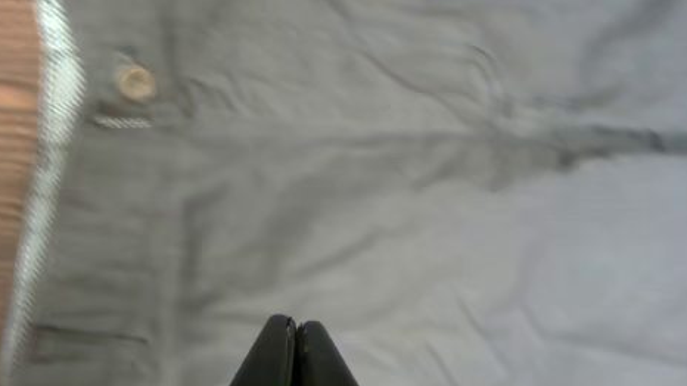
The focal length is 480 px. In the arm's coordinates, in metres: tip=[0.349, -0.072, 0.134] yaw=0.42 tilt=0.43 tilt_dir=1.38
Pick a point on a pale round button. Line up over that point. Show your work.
Pale round button: pixel (137, 80)
Going straight down, the gripper lands at: (221, 208)
Gap right in the image ≈ -0.037 m
Gap up in the image ≈ 0.059 m
Image right, in the arm's axes = (cos(yaw), sin(yaw)) = (cos(0.42), sin(0.42)) = (0.913, 0.408)
Image up, in the arm's axes = (-sin(yaw), cos(yaw)) = (-0.408, 0.913)
Move = gap right * image right + gap up * image up = -0.037 * (0.913, 0.408) + 0.059 * (-0.408, 0.913) = (-0.058, 0.039) m
Target = tip + move = (0.349, -0.072) + (-0.058, 0.039) = (0.291, -0.033) m
Length of the move = sqrt((-0.058)^2 + 0.039^2) = 0.070 m
Lined up to begin with (within 0.02 m)? 0.070 >= 0.02, so no
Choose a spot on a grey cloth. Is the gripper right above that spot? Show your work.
Grey cloth: pixel (419, 168)
Going straight down, the gripper lands at: (221, 208)
Gap right in the image ≈ 0.104 m
Gap up in the image ≈ 0.017 m
Image right, in the arm's axes = (cos(yaw), sin(yaw)) = (cos(0.42), sin(0.42)) = (0.913, 0.408)
Image up, in the arm's axes = (-sin(yaw), cos(yaw)) = (-0.408, 0.913)
Move = gap right * image right + gap up * image up = 0.104 * (0.913, 0.408) + 0.017 * (-0.408, 0.913) = (0.088, 0.058) m
Target = tip + move = (0.349, -0.072) + (0.088, 0.058) = (0.437, -0.014) m
Length of the move = sqrt(0.088^2 + 0.058^2) = 0.105 m
Lined up (within 0.02 m)? 0.105 >= 0.02, so no
